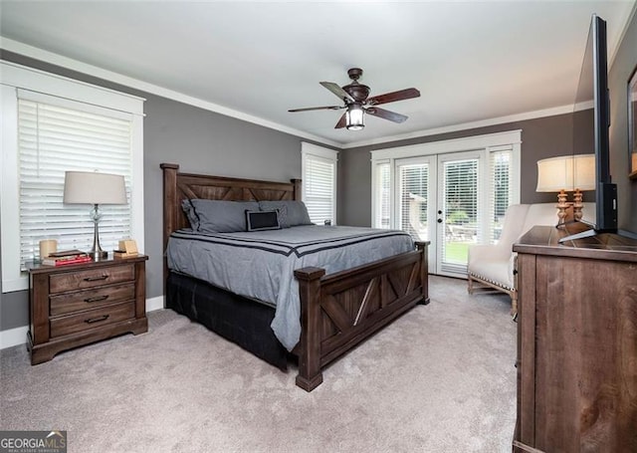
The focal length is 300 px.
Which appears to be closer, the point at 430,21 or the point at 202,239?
the point at 430,21

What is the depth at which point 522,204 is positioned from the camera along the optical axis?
392 cm

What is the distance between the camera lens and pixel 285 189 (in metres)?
4.73

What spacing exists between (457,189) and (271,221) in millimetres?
2967

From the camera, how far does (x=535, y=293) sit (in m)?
1.19

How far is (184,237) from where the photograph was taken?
123 inches

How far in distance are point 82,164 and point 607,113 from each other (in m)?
3.72

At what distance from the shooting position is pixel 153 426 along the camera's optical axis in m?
1.54

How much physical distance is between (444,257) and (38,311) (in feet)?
16.1

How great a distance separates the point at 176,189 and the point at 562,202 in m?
3.85

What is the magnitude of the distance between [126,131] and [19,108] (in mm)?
781

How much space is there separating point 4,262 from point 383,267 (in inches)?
121

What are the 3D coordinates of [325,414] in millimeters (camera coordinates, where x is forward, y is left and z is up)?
(1643, -40, -1013)

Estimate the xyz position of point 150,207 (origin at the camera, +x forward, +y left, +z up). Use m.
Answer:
(3.28, 1.80, 0.20)

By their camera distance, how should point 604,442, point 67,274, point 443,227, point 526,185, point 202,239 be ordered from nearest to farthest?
point 604,442 < point 67,274 < point 202,239 < point 526,185 < point 443,227

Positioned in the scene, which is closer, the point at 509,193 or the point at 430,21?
the point at 430,21

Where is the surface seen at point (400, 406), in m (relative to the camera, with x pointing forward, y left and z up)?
(1.72, -0.46, -1.01)

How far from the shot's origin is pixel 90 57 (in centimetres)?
265

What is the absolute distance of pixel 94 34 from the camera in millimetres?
2303

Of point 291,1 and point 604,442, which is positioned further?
point 291,1

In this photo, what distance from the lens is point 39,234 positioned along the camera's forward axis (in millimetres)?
2574

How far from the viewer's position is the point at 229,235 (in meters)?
2.88

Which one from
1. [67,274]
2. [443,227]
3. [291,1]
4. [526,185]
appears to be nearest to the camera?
[291,1]
